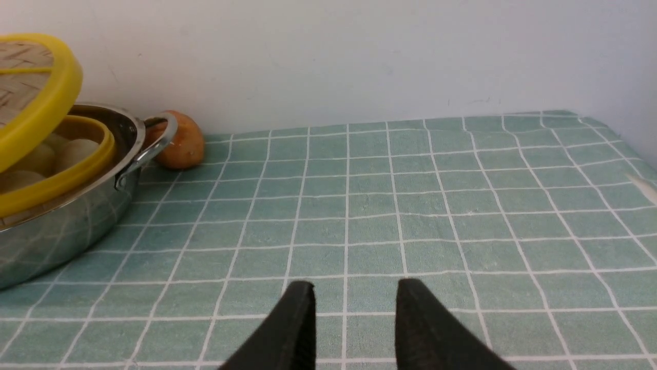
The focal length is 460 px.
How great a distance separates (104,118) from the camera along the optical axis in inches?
19.25

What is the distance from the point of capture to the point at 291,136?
58.4 centimetres

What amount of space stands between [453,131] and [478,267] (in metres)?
0.243

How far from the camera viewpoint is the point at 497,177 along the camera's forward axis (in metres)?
0.475

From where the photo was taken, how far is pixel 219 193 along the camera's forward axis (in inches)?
19.23

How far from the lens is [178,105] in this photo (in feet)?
1.913

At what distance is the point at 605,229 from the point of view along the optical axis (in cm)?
39.0

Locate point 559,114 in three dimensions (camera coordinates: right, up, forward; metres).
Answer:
(0.274, 0.097, 0.580)

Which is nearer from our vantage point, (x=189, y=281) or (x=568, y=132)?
(x=189, y=281)

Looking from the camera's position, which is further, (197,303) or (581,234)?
(581,234)

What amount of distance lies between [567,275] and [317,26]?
1.184 ft

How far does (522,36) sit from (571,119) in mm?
122

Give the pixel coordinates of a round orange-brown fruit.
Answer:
[177,141]

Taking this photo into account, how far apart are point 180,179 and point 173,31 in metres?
0.170

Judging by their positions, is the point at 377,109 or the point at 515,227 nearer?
the point at 515,227

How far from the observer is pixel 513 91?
1.866 feet

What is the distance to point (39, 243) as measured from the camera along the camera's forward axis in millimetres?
361

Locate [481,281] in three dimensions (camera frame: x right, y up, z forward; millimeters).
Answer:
(108, -66, 351)
